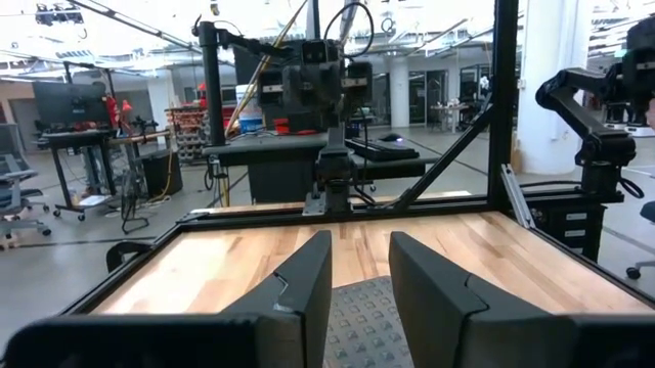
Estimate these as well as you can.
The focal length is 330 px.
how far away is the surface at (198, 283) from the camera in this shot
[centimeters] 53.0 cm
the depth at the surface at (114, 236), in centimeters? 303.1 cm
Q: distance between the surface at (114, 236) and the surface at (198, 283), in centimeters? 308.8 cm
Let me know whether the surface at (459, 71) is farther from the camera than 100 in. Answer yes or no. yes
